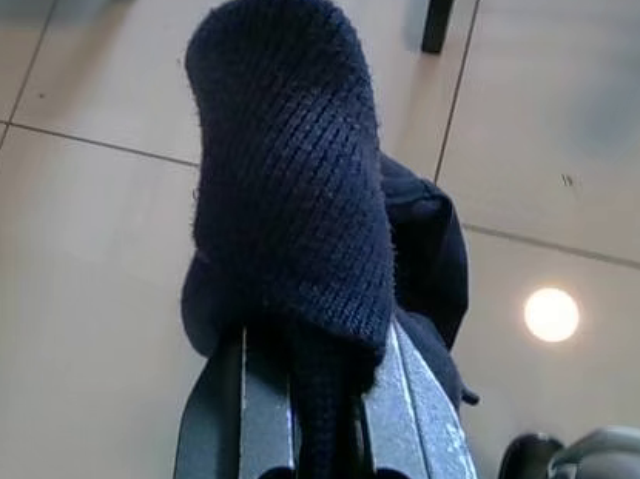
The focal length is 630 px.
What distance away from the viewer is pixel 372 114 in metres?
0.087

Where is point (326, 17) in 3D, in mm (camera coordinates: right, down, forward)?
(1, -29, 81)

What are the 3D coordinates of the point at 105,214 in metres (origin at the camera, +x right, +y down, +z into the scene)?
(-0.294, -0.034, 0.836)

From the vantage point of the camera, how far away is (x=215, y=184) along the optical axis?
0.085 meters

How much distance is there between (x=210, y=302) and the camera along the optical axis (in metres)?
0.087

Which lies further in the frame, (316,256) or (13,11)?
(13,11)

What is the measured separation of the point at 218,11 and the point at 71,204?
826mm

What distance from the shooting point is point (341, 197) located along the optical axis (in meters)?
0.080

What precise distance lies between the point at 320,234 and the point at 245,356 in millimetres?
18

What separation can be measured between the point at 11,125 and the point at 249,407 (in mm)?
934

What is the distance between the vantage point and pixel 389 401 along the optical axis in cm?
7.7

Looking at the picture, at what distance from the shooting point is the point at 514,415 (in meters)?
0.703

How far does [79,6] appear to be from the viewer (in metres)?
0.903

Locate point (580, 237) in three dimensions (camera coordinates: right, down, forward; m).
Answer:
(0.284, -0.003, 0.709)

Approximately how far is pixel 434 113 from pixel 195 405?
73.9 centimetres

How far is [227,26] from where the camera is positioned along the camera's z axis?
84mm

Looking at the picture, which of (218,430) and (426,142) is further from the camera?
(426,142)

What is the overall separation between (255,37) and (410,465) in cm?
5.6

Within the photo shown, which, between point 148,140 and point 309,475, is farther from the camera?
point 148,140

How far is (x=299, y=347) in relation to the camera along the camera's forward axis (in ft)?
0.256

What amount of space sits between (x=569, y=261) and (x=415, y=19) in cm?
35.6
